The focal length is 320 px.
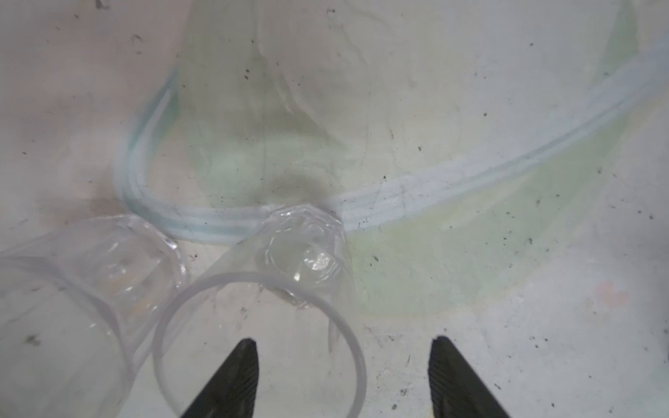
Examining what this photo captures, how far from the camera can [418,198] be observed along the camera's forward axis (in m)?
0.151

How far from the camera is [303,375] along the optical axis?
19.3cm

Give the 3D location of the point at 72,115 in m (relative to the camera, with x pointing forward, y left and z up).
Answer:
(0.156, 0.125, 0.042)

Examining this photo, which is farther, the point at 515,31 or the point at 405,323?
the point at 405,323

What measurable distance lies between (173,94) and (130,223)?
0.222 ft

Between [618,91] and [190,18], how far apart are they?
18.3 cm

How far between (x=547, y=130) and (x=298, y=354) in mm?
163

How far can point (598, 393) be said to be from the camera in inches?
6.96

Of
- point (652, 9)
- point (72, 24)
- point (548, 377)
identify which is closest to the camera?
point (652, 9)

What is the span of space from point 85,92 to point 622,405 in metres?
0.311

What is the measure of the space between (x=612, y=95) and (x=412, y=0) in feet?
0.298

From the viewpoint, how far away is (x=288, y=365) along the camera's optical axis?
0.628ft

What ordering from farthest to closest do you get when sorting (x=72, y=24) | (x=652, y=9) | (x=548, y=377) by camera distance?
(x=548, y=377) > (x=72, y=24) > (x=652, y=9)

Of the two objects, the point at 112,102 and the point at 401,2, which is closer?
the point at 401,2

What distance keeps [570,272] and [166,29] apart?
0.703 feet

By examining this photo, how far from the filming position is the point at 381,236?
0.525 ft

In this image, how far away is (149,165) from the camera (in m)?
0.161

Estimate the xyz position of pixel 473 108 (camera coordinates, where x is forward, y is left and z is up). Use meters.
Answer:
(0.134, -0.060, 0.041)

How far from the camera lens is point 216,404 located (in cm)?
7.5

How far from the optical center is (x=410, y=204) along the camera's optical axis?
15.3 centimetres

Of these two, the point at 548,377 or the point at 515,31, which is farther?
the point at 548,377

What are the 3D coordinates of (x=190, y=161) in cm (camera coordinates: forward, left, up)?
(15.8, 7.0, 2.2)

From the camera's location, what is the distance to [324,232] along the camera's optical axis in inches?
6.32
